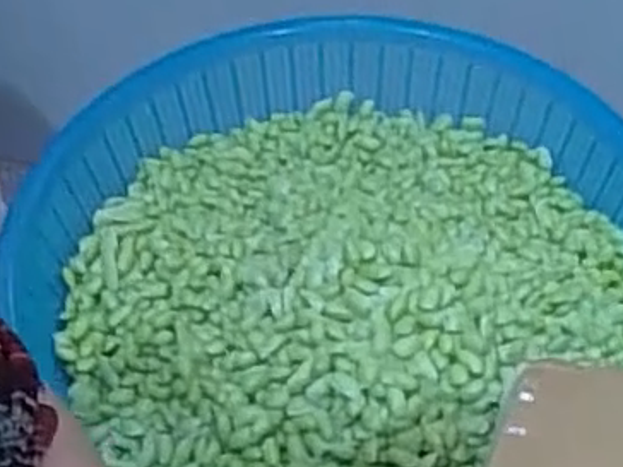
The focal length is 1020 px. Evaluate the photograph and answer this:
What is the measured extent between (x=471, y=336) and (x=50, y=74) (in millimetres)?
870

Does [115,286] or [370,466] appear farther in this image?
[115,286]

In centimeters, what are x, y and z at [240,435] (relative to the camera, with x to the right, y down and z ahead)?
(-3.8, 10.8, 54.3)

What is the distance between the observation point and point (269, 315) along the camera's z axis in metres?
0.556

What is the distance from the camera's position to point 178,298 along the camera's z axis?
2.023 ft

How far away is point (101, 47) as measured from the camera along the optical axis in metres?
1.225

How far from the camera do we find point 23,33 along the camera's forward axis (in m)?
1.211

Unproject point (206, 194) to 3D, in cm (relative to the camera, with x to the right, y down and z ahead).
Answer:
(-6.9, -2.6, 68.0)

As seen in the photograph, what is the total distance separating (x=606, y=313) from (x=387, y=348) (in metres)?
0.162

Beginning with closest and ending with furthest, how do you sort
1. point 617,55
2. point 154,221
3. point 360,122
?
point 154,221 < point 360,122 < point 617,55

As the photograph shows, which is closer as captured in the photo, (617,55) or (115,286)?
(115,286)

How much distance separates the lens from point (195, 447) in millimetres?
554

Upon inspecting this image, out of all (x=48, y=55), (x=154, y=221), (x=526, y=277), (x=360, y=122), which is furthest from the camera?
(x=48, y=55)

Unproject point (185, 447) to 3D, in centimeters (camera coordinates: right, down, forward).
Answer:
(-6.9, 11.7, 55.7)

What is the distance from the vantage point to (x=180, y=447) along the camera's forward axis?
558 millimetres

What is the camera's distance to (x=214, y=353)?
1.884 ft

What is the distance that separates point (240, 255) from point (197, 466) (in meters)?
0.130

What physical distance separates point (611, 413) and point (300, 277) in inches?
8.39

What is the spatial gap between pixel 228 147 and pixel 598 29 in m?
0.412

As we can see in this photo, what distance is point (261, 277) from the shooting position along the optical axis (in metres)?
0.578

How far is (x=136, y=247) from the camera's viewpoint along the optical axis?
2.136 ft

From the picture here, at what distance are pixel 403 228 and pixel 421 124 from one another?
18.4 cm

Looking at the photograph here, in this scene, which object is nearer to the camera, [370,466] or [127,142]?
[370,466]
